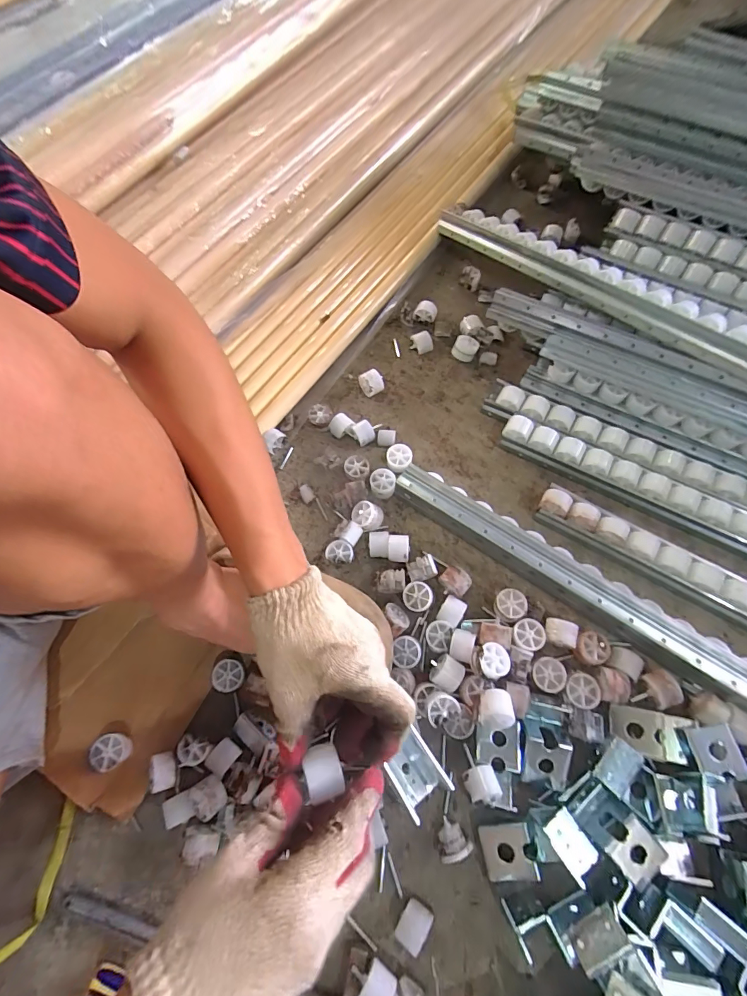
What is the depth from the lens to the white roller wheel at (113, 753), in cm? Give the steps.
Edge pixels: (88, 753), (131, 753)
Real span parallel to the image plane ≈ 4.7 cm
Span in pixels = 131 - 88 = 43 px
Focal length ≈ 410 px
Distance from the camera = focal length · real span / span in pixels = 410 · 4.7 / 43 = 44.8 cm
